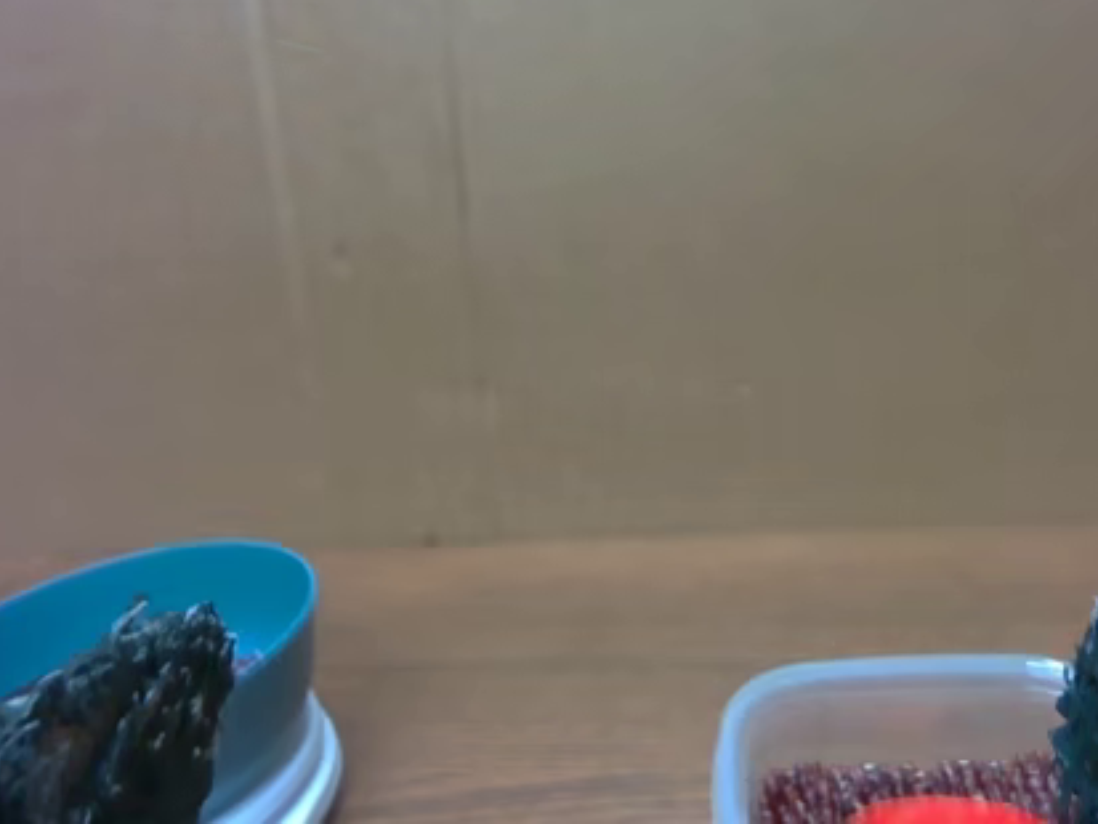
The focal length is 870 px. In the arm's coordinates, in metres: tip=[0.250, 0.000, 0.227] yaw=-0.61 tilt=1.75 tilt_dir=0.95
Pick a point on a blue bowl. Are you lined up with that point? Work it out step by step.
Blue bowl: pixel (30, 633)
Where the gripper would land if lowered vertically: below the image
Gap right in the image ≈ -0.317 m
Gap up in the image ≈ 0.279 m
Image right, in the arm's axes = (cos(yaw), sin(yaw)) = (cos(-0.61), sin(-0.61)) = (0.820, -0.573)
Image up, in the arm's axes = (-sin(yaw), cos(yaw)) = (0.573, 0.820)
Move = gap right * image right + gap up * image up = -0.317 * (0.820, -0.573) + 0.279 * (0.573, 0.820) = (-0.100, 0.410) m
New position = tip + move = (0.250, 0.000) + (-0.100, 0.410) = (0.150, 0.410) m
Distance to move = sqrt((-0.100)^2 + 0.410^2) = 0.422 m
Lined up (within 0.02 m)? 0.422 >= 0.02, so no
